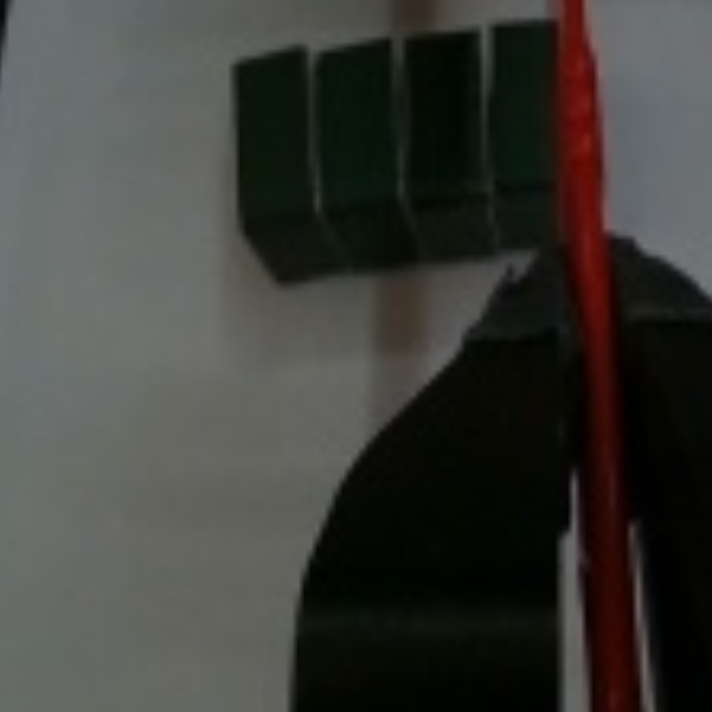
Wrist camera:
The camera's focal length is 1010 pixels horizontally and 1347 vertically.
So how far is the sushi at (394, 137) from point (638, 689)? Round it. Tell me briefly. Straight-line distance, the sushi at (394, 137) to point (638, 689): 0.17 metres.
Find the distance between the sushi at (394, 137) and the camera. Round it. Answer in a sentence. Relative to the camera, the sushi at (394, 137) sits at a depth of 0.26 metres.
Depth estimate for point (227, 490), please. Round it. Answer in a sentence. The distance between the lens and point (227, 490) is 0.29 metres.
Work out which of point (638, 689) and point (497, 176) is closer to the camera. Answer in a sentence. Out of point (638, 689) and point (497, 176), closest to the camera is point (638, 689).
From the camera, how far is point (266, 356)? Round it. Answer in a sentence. Relative to the camera, point (266, 356) sits at a depth of 0.29 metres.
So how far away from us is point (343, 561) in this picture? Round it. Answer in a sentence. From the viewpoint of this photo, point (343, 561) is 0.08 metres away.
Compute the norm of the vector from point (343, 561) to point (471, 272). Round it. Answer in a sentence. The estimated distance from point (471, 272) to point (343, 561) is 0.21 metres.
